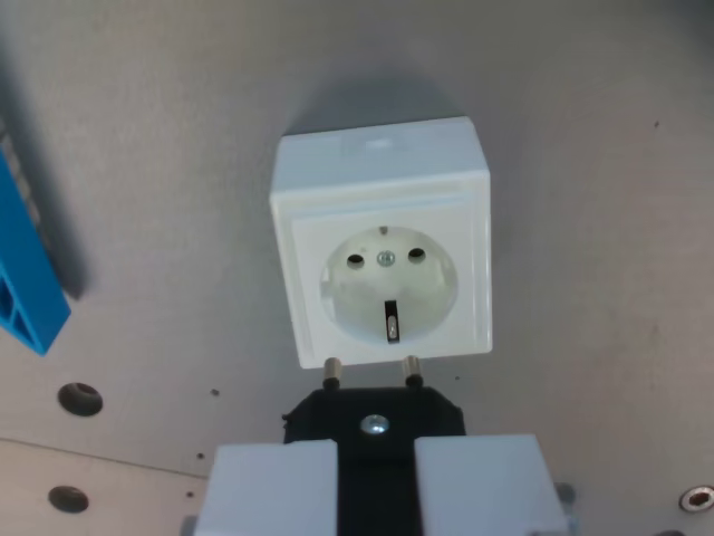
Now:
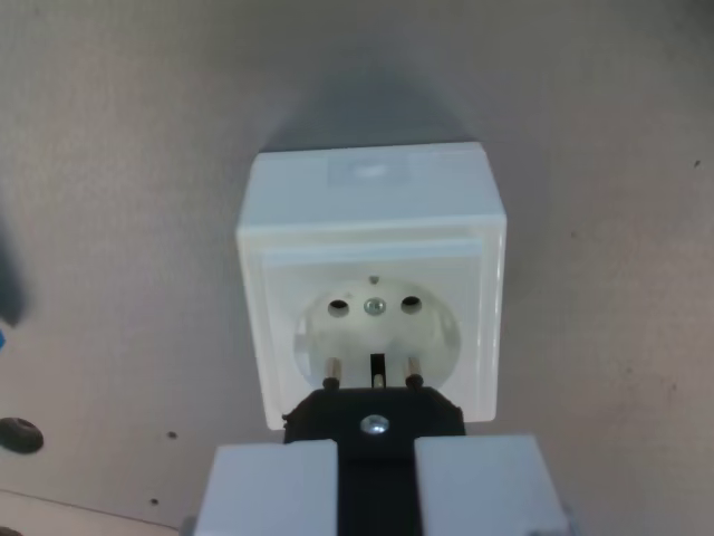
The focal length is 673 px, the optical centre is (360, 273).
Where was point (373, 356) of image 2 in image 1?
[386, 303]
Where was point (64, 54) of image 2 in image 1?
[117, 60]
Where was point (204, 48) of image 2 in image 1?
[234, 50]
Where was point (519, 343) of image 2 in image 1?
[514, 294]
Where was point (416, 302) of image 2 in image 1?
[420, 253]
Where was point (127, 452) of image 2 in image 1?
[176, 410]
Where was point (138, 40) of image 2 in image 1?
[179, 46]
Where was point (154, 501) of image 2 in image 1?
[200, 456]
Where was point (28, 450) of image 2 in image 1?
[89, 413]
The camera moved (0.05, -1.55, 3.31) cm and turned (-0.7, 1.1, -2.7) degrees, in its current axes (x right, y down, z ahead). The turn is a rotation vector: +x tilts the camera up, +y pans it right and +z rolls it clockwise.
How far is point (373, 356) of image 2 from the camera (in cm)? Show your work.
Match in image 1: (386, 303)
Lens distortion: small
With the camera's turn undone = (386, 303) rotated by (0.7, -1.1, 2.7) degrees = (372, 296)
Shift in y = 296 - 356 = -60 px
Pixels from centre = 296 - 273 = 23 px
Depth = (focal length · move down - pixels from centre · move ahead) / shift = (673 · (-1.55) - 23 · 3.31) / (-60) = (-1043.15 - 76.13) / (-60) = -1119.28 / (-60) = 18.7 cm
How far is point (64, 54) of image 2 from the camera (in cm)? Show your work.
Match in image 1: (117, 60)
Lens distortion: small
With the camera's turn undone = (117, 60) rotated by (0.7, -1.1, 2.7) degrees = (112, 38)
Shift in x = 112 - 64 = 48 px
Pixels from centre = 112 - 360 = -248 px
Depth = (focal length · move right - pixels from centre · move ahead) / shift = (673 · 0.05 - (-248) · 3.31) / 48 = (33.65 - (-820.88)) / 48 = 854.53 / 48 = 17.8 cm
